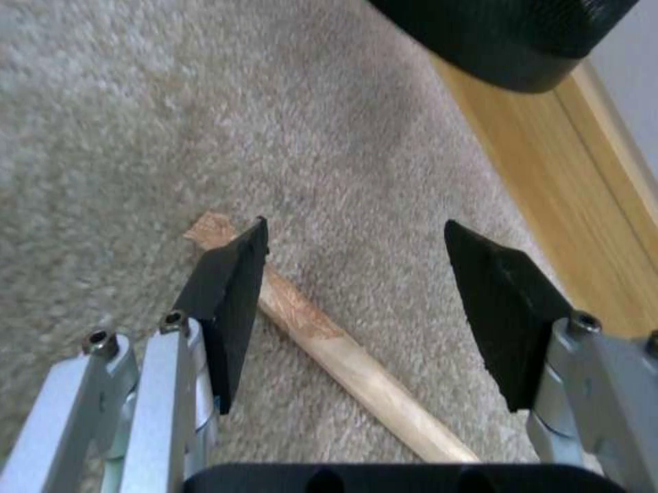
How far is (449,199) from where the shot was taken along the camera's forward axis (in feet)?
0.885

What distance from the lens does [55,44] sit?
117 millimetres

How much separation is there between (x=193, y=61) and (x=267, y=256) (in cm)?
7.4

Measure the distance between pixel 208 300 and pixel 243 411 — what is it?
5.0 centimetres

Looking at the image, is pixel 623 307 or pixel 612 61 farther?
pixel 612 61

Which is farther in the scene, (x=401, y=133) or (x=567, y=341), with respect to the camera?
(x=401, y=133)

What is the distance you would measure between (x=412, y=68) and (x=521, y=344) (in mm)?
265

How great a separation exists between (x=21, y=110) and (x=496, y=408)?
25.7 centimetres

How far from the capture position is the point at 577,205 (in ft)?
1.107

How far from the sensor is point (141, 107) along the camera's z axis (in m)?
0.129

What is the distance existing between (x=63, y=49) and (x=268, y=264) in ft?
0.306

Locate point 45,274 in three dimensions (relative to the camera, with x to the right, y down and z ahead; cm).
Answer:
(-8.2, 0.6, 9.6)

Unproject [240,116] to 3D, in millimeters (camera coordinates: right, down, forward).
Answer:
(-42, -46, 159)

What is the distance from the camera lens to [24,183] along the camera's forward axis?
99 mm

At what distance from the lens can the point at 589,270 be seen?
1.169ft

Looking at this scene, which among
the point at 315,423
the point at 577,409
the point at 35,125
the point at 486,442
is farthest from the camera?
the point at 486,442

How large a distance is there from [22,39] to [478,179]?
12.68 inches

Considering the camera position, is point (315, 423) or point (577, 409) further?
point (315, 423)

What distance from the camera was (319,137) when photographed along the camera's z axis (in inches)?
7.48

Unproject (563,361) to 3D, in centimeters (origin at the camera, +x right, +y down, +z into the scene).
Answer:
(5.2, 2.0, 7.4)

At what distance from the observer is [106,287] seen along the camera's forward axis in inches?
4.08

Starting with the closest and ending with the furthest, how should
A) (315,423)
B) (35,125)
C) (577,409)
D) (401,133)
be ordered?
(577,409) < (35,125) < (315,423) < (401,133)

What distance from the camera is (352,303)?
0.169 m
